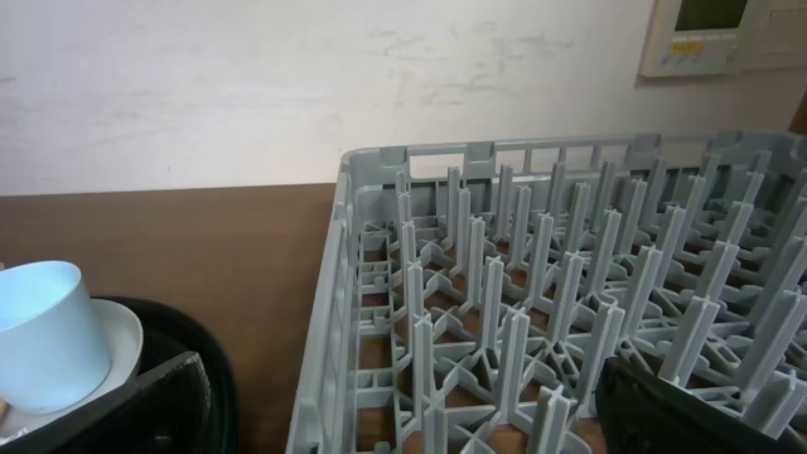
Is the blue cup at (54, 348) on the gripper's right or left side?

left

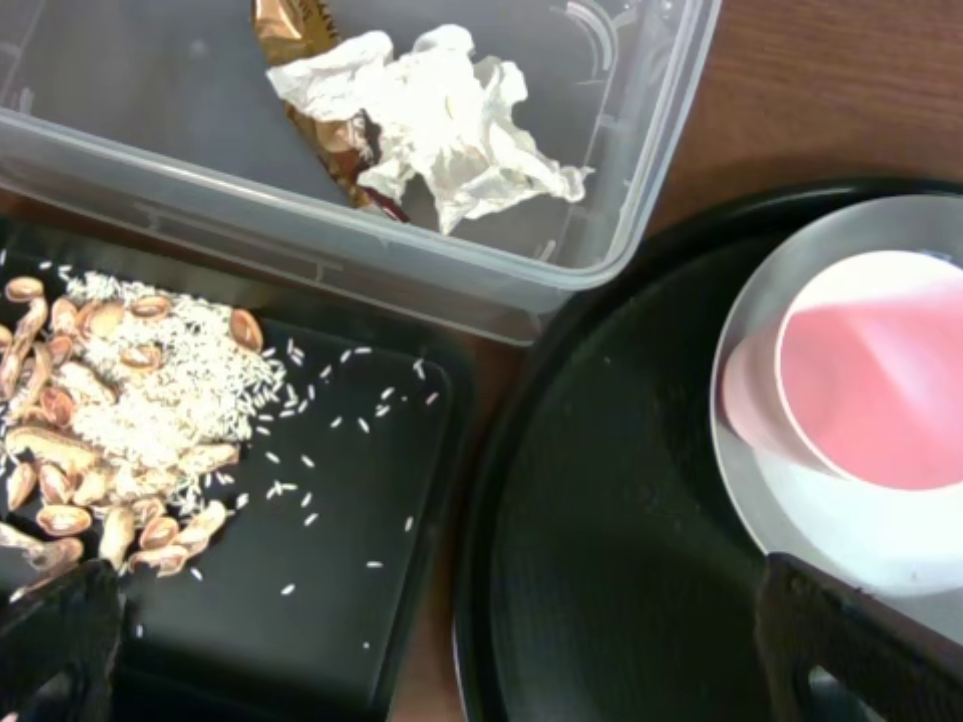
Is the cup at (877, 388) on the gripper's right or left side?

right

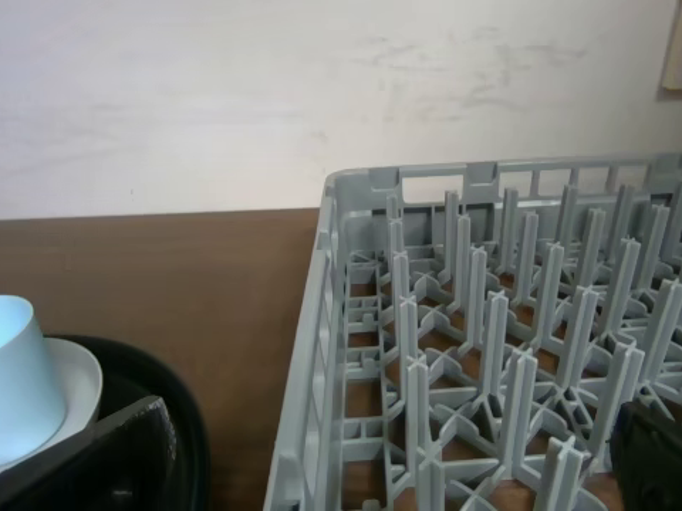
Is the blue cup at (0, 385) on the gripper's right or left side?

left

